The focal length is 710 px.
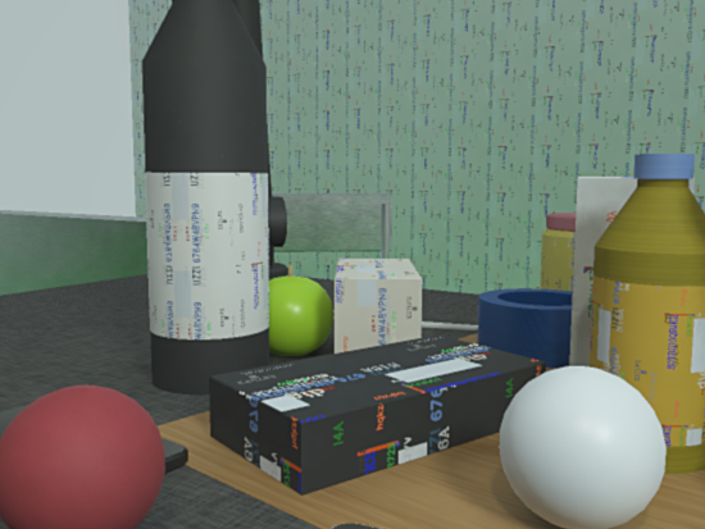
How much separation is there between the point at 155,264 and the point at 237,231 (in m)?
0.063

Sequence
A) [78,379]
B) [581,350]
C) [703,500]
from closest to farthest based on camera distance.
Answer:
1. [703,500]
2. [581,350]
3. [78,379]

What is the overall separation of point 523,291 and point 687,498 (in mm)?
330

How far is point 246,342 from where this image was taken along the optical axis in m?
0.513

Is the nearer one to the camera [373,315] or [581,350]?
[581,350]

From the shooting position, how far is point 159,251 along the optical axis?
19.71 inches

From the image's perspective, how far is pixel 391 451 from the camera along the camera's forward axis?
37.6cm

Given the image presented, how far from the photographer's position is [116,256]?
1.334 meters

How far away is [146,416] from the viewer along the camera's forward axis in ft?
0.980

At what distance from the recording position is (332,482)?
35.4 centimetres

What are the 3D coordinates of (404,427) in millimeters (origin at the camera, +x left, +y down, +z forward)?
(-28, 87, 380)

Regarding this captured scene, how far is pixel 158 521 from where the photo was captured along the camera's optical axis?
32.0 centimetres

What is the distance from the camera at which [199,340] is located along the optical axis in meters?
0.499

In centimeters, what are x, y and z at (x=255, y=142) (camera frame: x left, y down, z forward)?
(6.8, -8.6, 50.5)

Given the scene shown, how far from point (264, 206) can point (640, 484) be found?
1.070 feet

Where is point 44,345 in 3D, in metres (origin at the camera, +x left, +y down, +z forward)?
(0.278, 0.073, 0.650)

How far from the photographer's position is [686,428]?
0.366m

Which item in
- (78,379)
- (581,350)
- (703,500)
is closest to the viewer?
(703,500)

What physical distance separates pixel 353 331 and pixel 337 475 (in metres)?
0.198

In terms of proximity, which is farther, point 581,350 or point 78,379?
point 78,379

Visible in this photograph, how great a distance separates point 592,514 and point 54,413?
216 mm

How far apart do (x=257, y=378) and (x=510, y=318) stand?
0.827ft
